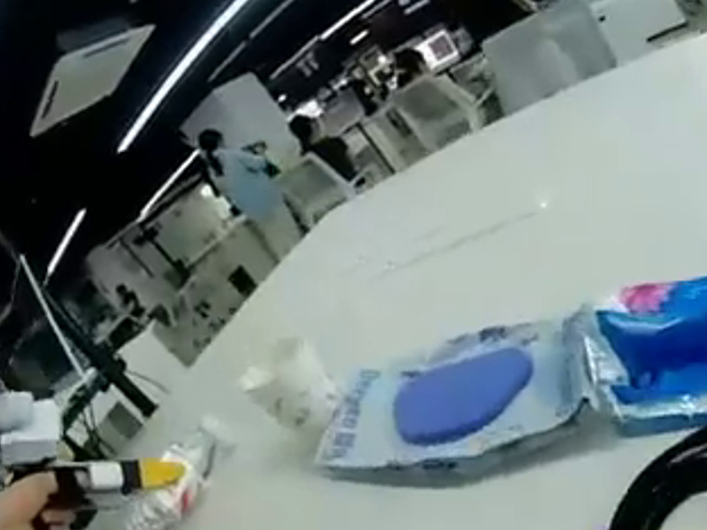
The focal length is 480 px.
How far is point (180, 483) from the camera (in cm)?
43.4
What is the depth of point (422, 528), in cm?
26.1
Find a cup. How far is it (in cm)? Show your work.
Location: (288, 386)
Edges: (271, 415), (320, 365)
Apparent size = √((320 − 271)² + (415 − 365)²) = 70 px
Real size ≈ 5.6 cm
Distance from the camera = focal length × real size ÷ apparent size = 480 × 5.6 ÷ 70 = 38.4 cm
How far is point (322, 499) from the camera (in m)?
0.340
